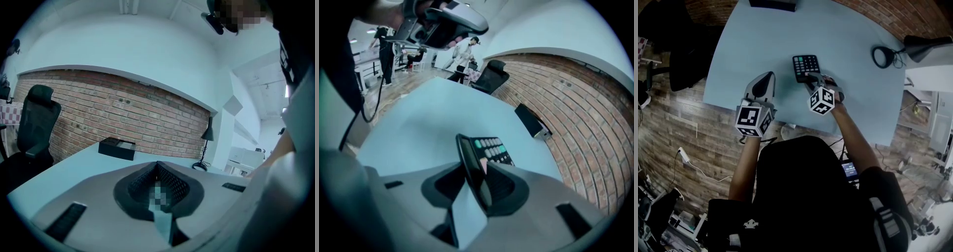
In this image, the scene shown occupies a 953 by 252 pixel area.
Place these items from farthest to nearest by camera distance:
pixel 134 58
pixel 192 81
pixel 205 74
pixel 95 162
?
1. pixel 205 74
2. pixel 192 81
3. pixel 134 58
4. pixel 95 162

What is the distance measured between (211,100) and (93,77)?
4.316 ft

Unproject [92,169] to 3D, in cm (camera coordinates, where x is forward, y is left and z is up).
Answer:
(25.1, 29.8, -20.4)

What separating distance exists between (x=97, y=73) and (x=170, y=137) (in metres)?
1.011

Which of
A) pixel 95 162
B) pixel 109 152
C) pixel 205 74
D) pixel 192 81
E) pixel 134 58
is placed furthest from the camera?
pixel 205 74

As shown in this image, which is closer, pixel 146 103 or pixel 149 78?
pixel 149 78

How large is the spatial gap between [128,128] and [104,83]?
0.502 meters

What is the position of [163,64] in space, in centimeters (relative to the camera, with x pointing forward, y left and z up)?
(58.6, -6.0, 57.9)

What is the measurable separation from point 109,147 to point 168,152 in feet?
1.829

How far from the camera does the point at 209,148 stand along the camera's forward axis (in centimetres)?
81.7

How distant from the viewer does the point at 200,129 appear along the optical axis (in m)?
0.869

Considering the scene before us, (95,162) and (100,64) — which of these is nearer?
(95,162)

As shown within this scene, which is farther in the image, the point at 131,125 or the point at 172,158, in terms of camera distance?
the point at 172,158

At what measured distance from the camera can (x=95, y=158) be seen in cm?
33.7

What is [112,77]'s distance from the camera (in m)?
0.587

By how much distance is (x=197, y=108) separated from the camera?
85.4 cm

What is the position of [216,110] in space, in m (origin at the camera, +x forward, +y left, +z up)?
(0.783, -0.736, 0.195)

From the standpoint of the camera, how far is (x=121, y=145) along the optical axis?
49.0cm

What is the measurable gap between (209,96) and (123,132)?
3.345 feet

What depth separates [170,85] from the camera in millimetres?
608

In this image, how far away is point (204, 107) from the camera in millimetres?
796

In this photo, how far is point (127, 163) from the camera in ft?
1.388

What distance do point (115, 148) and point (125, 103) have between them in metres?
0.402
